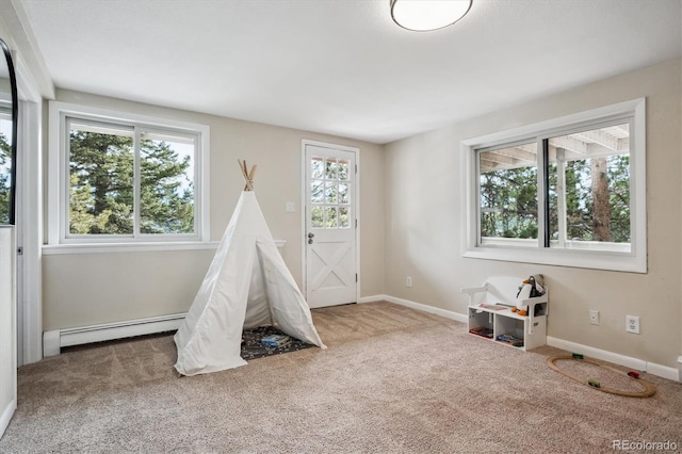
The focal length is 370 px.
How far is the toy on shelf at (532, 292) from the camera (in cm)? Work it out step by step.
Opposite edges: (535, 274), (535, 315)
Actual size ~ 35.2 cm
Size in the image = 315 - 274 = 41 px
Depth = focal length * actual size / size in the image = 370 * 35.2 / 41 = 317.7 cm
